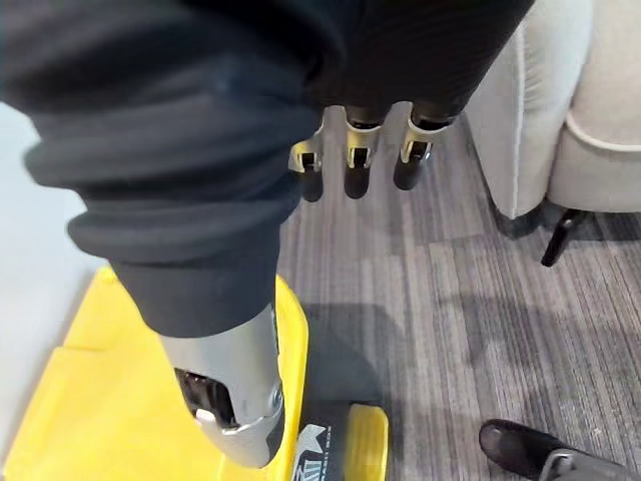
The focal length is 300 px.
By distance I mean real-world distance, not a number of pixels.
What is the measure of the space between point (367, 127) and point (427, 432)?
0.538 meters

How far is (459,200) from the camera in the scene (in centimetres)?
66.6

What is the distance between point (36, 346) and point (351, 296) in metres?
0.515

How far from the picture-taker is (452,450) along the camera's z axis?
1.597 ft

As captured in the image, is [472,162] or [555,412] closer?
[555,412]

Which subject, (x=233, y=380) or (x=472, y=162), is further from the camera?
(x=472, y=162)

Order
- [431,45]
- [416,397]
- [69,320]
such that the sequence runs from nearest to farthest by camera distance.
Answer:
1. [431,45]
2. [69,320]
3. [416,397]

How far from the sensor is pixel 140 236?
1.87 inches

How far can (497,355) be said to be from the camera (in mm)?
522

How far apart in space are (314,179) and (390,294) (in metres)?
0.514

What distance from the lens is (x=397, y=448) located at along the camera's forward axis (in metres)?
0.510

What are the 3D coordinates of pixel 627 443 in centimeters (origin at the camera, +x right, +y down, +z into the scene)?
(44.6, 27.1, 41.2)

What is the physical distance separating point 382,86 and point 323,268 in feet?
2.176

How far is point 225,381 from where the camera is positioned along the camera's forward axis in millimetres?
64

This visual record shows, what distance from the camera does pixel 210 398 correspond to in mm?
65

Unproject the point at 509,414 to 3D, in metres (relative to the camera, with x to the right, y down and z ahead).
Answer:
(0.315, 0.260, 0.483)

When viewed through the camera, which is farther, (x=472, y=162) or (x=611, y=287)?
(x=472, y=162)

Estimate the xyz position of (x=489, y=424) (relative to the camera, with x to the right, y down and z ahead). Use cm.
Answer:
(28.1, 27.4, 48.0)

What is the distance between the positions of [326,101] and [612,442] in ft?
2.078

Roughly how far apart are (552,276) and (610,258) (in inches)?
3.79

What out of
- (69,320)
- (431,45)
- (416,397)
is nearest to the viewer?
(431,45)

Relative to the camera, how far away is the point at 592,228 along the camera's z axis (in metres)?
0.551

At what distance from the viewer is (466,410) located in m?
0.504
